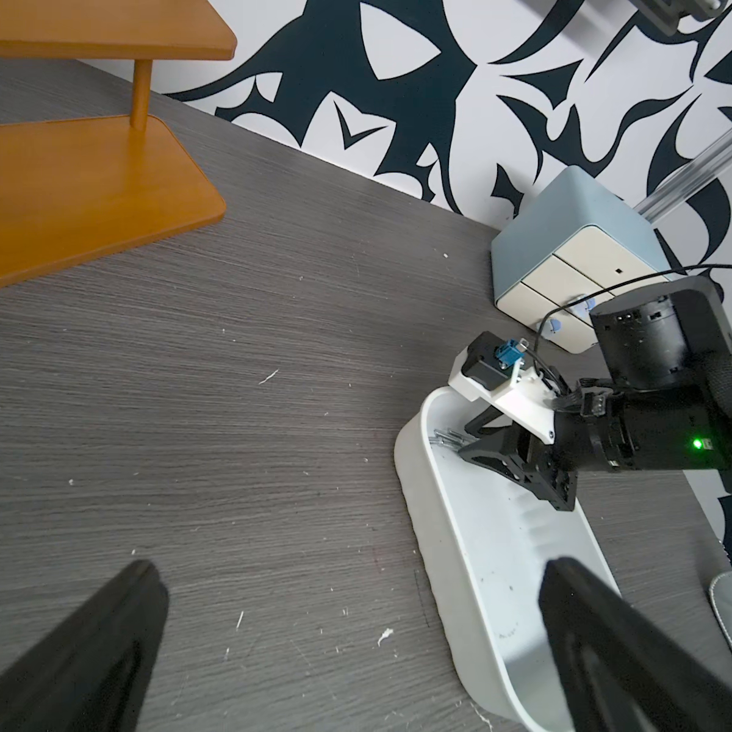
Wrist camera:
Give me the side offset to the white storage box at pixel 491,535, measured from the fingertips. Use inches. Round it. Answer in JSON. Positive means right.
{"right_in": 6}
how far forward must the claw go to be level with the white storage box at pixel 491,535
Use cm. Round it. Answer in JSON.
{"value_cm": 22}
